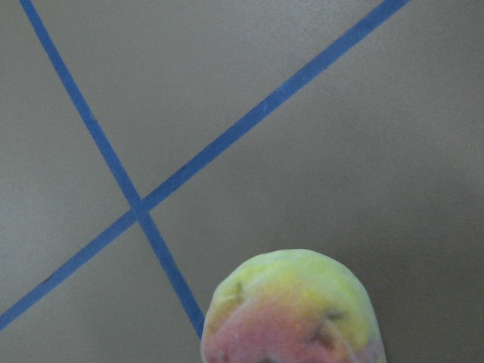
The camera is 202 mm above the work surface.
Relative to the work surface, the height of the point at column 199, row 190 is 0 mm.
